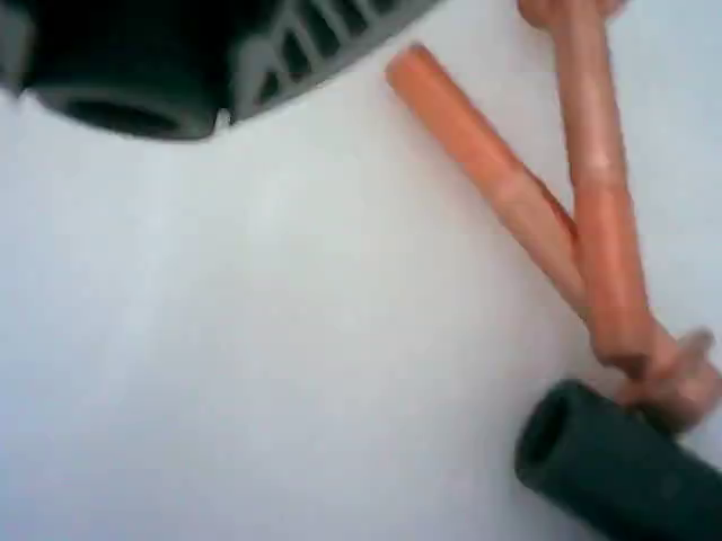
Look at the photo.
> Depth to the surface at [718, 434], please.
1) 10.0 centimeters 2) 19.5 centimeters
2
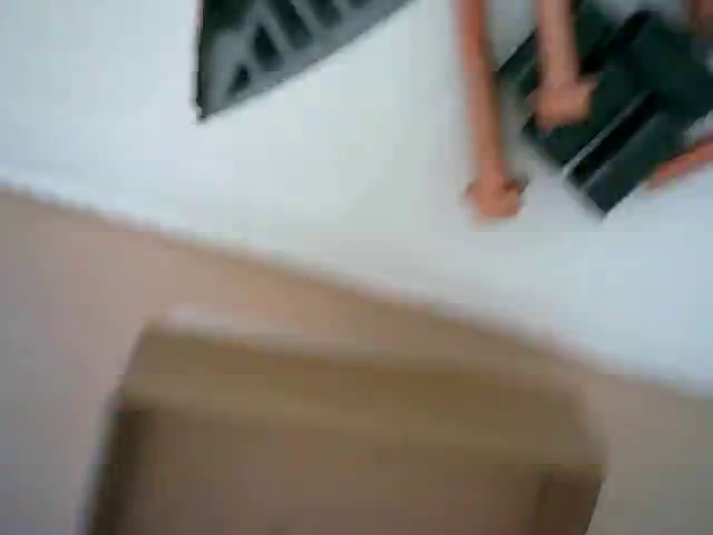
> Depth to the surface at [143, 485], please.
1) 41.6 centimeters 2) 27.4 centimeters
2
